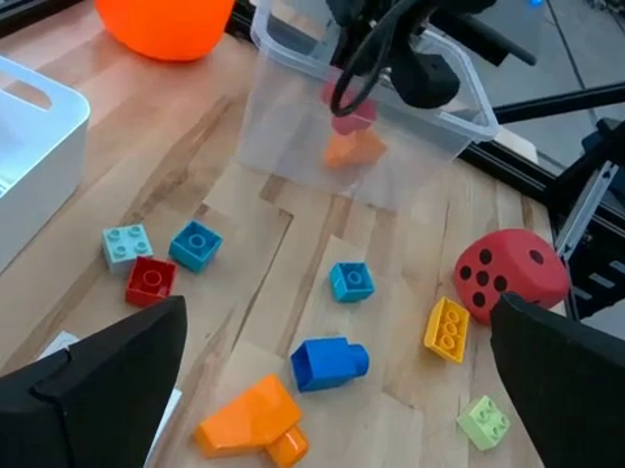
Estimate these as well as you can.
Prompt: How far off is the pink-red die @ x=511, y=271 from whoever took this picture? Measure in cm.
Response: About 42.1 centimetres.

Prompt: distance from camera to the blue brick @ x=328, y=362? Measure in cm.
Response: About 32.5 centimetres.

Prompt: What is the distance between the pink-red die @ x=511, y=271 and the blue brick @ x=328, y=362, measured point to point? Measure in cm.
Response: About 21.6 centimetres.

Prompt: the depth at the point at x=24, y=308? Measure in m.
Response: About 0.287 metres.

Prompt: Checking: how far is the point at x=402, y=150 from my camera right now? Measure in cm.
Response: About 45.0 centimetres.

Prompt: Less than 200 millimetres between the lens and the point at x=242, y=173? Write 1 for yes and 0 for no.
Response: 0

